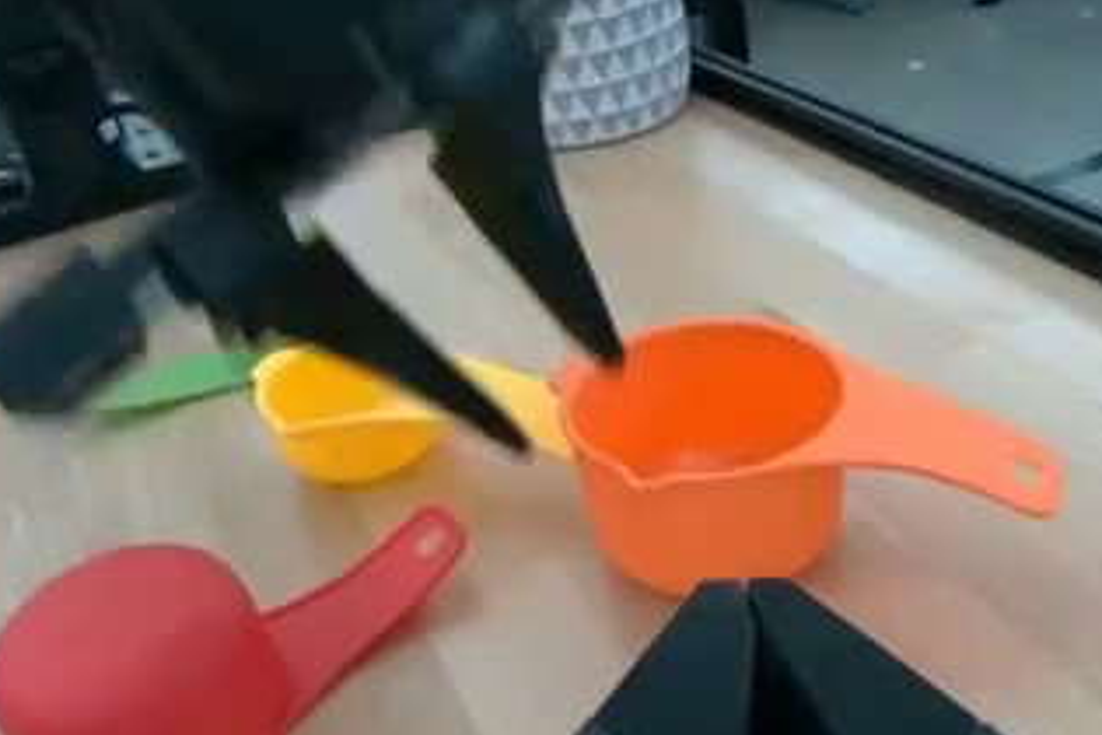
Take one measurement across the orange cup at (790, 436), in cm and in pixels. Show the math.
True span ≈ 10.6 cm
Edge pixels: (581, 485), (952, 399)
Span in pixels = √((952 - 581)² + (485 - 399)²) = 381 px
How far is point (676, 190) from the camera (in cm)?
58.2
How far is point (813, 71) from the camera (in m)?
3.21
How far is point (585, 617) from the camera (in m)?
0.34
